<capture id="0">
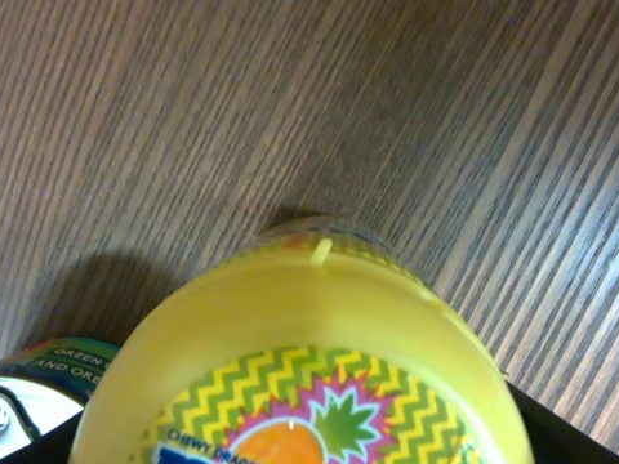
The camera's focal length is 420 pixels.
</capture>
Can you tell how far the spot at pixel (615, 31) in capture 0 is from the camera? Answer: about 4.8in
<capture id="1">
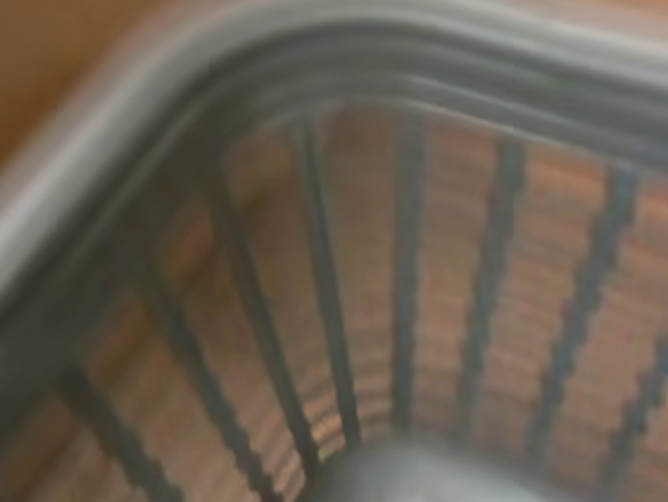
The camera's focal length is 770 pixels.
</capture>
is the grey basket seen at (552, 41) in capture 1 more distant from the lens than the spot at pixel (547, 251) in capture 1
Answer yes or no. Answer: no
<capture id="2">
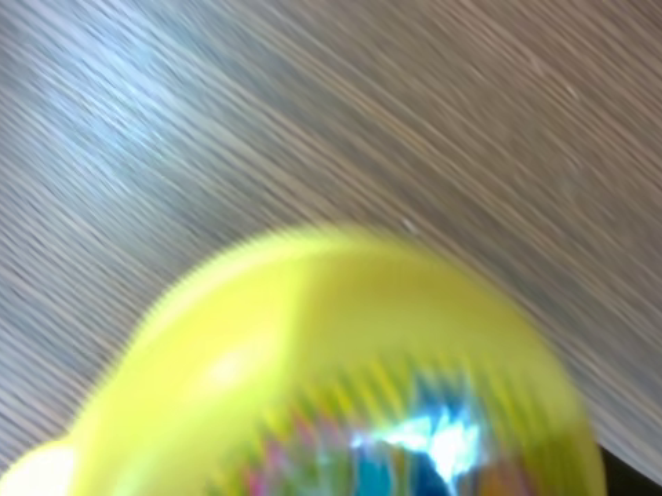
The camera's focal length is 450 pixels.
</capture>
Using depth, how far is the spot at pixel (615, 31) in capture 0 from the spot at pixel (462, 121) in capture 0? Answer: about 2.0in
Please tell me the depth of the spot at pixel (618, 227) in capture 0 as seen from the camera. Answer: about 5.0in
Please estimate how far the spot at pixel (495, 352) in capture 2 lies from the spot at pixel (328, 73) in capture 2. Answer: about 4.0in
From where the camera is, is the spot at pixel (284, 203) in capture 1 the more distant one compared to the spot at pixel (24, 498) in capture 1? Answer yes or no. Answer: yes
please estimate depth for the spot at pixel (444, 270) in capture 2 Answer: about 5.5in
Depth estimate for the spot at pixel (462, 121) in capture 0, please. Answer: about 5.0in
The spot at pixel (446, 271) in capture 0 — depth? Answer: about 5.2in
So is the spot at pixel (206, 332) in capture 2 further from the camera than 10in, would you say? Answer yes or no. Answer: no
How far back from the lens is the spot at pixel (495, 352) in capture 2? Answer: about 5.5in
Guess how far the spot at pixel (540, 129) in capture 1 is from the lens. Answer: about 9.0in
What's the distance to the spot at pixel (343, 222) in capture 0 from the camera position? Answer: about 5.0in
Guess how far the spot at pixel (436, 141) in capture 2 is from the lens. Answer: about 5.6in
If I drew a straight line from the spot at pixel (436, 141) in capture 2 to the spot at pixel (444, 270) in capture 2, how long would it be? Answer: about 1.6in
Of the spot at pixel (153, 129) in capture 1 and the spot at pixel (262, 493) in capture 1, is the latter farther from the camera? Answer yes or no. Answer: yes
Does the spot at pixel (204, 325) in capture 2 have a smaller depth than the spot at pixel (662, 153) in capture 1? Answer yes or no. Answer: yes
